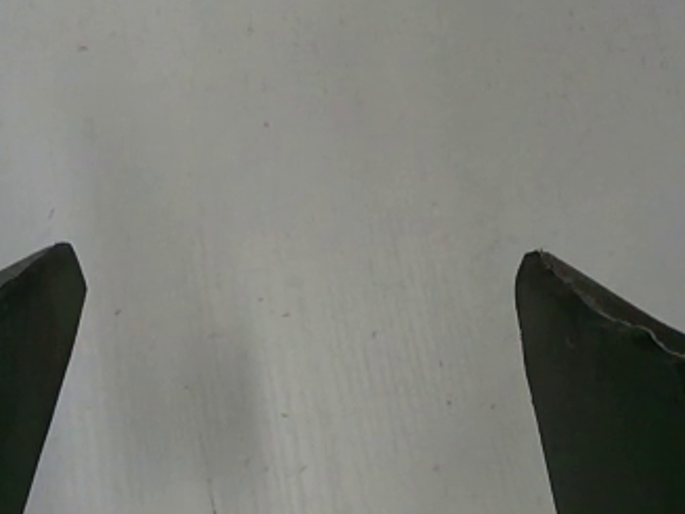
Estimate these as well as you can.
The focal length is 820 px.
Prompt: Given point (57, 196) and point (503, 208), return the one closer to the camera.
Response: point (57, 196)

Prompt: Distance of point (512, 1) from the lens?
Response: about 0.341 m

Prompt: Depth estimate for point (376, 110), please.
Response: about 0.318 m

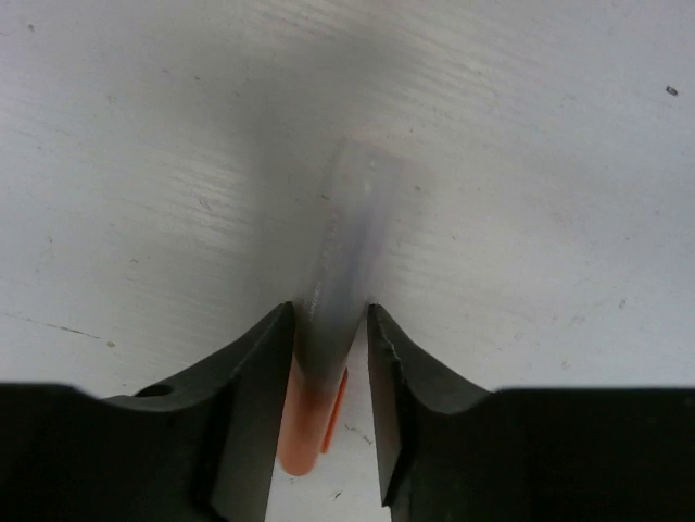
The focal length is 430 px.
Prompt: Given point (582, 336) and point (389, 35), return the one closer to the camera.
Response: point (389, 35)

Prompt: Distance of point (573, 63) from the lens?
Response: about 0.122 m

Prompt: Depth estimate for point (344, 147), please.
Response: about 0.127 m

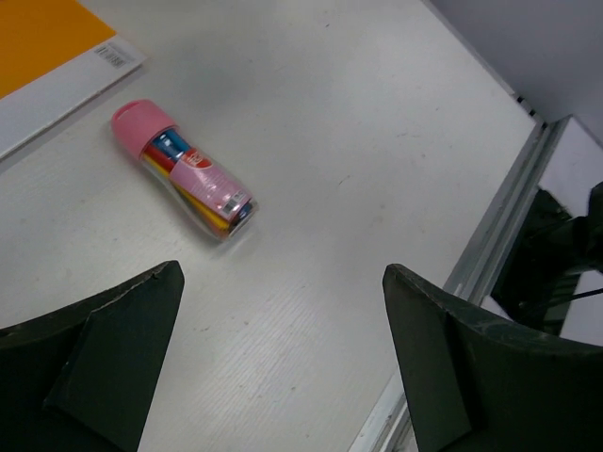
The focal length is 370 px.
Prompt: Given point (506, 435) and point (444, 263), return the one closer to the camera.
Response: point (506, 435)

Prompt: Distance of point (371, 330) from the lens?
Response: about 0.343 m

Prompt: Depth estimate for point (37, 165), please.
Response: about 0.276 m

